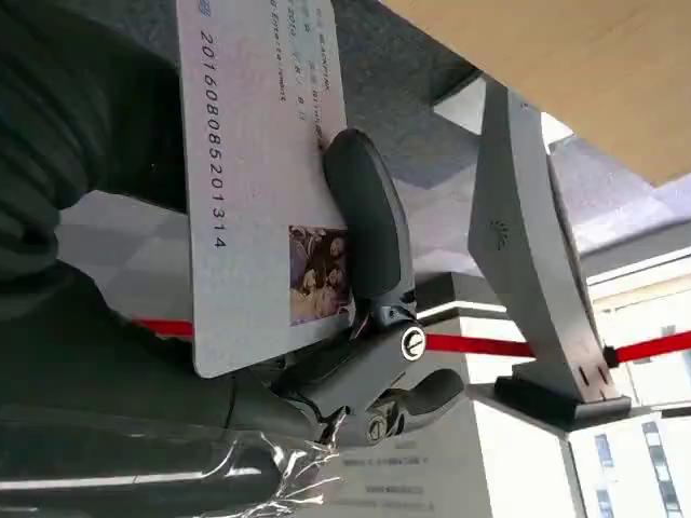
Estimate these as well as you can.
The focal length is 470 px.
What is the depth value of the point at x=454, y=73?
Maybe 1.39m.
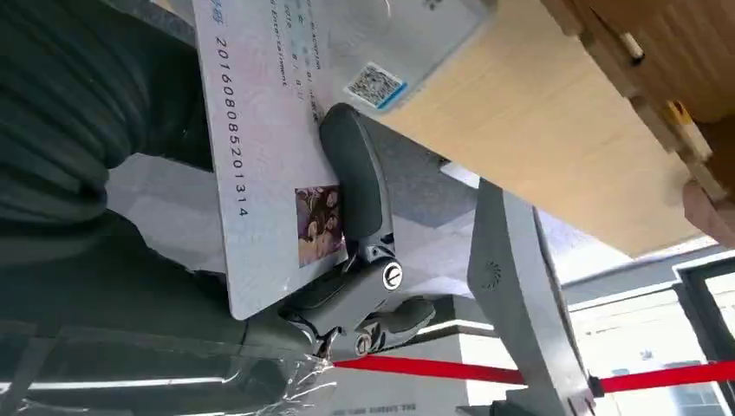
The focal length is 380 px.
What is the depth value of the point at x=165, y=247?
Maybe 2.13m.
